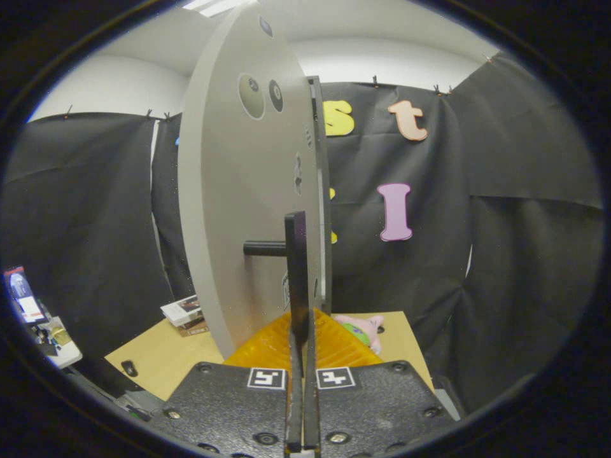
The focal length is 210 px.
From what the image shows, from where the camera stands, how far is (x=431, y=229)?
858 millimetres

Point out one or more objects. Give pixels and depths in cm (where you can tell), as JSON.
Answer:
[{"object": "screen", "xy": [21, 294]}, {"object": "wooden table", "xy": [165, 356], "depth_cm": 48.5}, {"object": "grey shoe cabinet door", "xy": [241, 210]}]

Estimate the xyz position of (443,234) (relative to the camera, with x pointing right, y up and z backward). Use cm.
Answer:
(68.2, -2.8, -84.5)

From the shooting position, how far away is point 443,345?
0.821 meters

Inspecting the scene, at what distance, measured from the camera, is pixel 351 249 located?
950 millimetres

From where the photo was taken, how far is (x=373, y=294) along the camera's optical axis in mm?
961

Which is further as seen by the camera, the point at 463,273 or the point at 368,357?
the point at 463,273

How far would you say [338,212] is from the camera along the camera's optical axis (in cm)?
93.8

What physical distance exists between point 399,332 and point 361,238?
20.50 inches

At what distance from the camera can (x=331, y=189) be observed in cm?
92.9

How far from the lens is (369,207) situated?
909 millimetres

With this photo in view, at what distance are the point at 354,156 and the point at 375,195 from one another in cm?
22.9

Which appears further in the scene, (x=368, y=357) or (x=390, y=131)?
(x=390, y=131)

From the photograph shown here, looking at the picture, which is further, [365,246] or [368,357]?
[365,246]

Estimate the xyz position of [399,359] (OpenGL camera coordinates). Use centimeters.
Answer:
(32.6, -50.4, -49.9)

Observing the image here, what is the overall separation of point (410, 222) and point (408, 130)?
0.527m

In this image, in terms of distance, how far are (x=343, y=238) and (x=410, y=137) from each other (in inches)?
26.80

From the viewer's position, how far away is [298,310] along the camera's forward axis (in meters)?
0.119
